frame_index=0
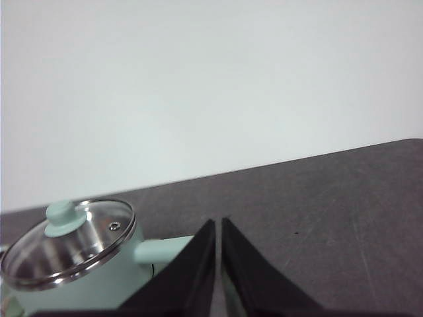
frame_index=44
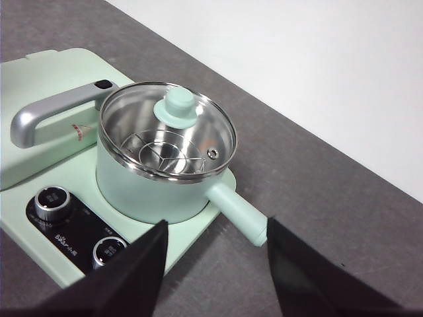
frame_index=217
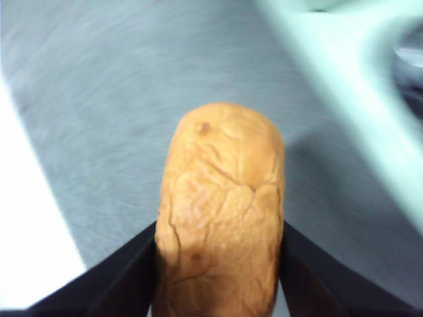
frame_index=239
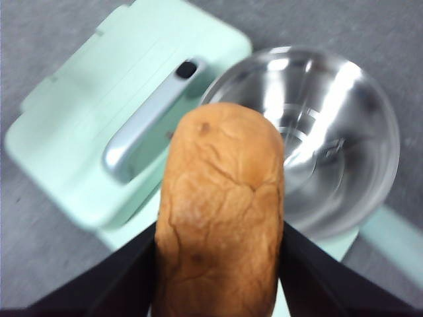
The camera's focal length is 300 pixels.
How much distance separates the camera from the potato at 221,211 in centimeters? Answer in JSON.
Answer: {"value_cm": 9.7}
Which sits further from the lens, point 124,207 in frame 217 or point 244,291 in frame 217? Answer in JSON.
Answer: {"value": "point 124,207 in frame 217"}
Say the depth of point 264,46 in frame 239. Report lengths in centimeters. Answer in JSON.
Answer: {"value_cm": 42.9}
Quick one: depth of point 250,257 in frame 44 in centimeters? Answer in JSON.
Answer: {"value_cm": 42.5}
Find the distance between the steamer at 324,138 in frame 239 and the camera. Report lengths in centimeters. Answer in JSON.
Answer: {"value_cm": 26.0}
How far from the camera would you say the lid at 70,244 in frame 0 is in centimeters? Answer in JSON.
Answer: {"value_cm": 38.7}
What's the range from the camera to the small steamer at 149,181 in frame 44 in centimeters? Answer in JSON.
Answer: {"value_cm": 29.5}
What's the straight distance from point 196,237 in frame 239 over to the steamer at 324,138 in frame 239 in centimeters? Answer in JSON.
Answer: {"value_cm": 19.7}
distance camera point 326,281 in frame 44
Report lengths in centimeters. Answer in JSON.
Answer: {"value_cm": 7.5}
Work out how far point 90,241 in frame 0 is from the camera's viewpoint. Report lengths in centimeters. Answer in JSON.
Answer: {"value_cm": 37.1}
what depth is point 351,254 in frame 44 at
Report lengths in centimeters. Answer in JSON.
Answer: {"value_cm": 48.9}
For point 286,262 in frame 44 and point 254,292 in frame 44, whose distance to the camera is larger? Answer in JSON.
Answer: {"value": "point 254,292 in frame 44"}
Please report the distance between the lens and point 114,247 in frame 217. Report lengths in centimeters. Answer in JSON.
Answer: {"value_cm": 22.6}
